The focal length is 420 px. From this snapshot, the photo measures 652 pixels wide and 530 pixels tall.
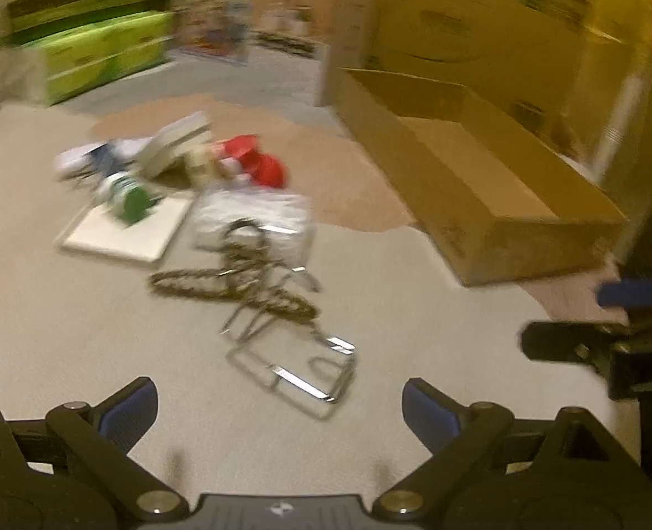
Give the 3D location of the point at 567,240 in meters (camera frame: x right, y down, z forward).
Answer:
(0.220, -0.024, 0.330)

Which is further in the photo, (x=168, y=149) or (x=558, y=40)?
(x=558, y=40)

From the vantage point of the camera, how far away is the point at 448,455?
0.242 feet

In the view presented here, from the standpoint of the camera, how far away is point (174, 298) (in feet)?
0.851

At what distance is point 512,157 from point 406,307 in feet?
1.098

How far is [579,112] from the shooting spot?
3.218ft

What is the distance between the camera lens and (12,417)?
17.0 centimetres

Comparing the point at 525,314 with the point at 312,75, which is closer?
the point at 525,314

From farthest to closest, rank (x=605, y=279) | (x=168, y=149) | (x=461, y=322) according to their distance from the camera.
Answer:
(x=605, y=279), (x=168, y=149), (x=461, y=322)

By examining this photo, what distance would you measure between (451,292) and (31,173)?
1.346 feet

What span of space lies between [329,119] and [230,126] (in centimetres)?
13.5

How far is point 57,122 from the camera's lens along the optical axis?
16.74 inches

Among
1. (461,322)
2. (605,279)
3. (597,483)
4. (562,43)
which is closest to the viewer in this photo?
(597,483)

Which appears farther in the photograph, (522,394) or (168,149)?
(168,149)

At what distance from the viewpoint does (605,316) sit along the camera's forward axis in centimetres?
32.5

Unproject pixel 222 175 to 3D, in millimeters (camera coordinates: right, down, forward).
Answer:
(-81, -72, 317)

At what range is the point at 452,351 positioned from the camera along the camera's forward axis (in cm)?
27.2

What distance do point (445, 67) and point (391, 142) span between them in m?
0.275

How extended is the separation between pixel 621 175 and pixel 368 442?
1093 millimetres

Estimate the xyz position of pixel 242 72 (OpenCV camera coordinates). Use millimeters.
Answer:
(-130, -319, 623)

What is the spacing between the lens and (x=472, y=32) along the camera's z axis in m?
0.519

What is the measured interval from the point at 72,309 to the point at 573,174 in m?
0.505

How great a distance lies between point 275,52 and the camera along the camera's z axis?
1.750 ft
